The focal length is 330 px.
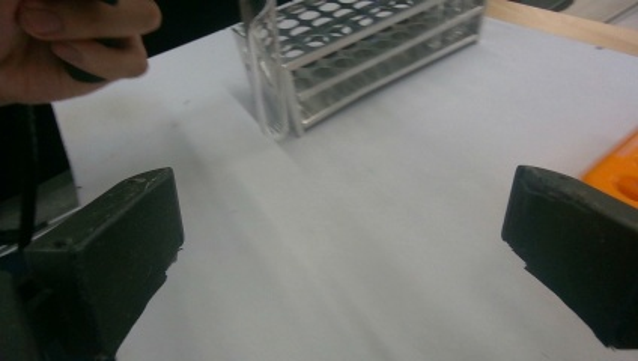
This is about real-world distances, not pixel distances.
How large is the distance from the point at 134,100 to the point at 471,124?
14.59 inches

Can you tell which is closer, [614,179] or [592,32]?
[614,179]

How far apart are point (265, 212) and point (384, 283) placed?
0.334ft

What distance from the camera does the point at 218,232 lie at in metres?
0.242

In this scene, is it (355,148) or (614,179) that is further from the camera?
(355,148)

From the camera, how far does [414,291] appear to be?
19.4 cm

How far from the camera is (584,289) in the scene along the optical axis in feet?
0.218

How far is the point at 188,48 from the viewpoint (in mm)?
463

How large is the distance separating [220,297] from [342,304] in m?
0.078

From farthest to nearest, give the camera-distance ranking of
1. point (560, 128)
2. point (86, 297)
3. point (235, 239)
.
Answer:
point (560, 128), point (235, 239), point (86, 297)

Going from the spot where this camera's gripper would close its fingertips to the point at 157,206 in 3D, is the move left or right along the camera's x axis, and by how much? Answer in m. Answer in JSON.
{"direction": "left", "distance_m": 0.047}

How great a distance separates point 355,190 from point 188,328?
0.479ft

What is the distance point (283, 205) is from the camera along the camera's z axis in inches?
9.91

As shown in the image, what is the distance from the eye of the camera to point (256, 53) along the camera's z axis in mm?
286

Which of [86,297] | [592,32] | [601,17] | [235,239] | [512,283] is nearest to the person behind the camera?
[86,297]

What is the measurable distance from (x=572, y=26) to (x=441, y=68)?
210 millimetres

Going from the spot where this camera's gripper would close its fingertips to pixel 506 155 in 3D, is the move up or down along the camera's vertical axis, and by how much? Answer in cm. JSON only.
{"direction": "up", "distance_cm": 2.6}

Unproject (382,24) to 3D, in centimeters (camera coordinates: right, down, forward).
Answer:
(5.5, -13.4, 28.0)

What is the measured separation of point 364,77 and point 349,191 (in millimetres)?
124

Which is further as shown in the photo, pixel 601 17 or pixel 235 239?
pixel 601 17

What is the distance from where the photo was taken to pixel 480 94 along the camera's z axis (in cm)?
30.9

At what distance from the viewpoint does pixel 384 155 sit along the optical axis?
272mm

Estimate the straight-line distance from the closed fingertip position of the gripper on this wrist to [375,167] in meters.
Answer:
0.157

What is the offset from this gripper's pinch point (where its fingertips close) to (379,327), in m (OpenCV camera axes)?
(0.026, 0.076, 0.071)

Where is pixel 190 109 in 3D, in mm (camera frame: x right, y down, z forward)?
(-141, -78, 359)

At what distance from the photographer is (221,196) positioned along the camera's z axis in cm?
26.7

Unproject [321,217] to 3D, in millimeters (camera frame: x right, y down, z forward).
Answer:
(2, 27, 239)
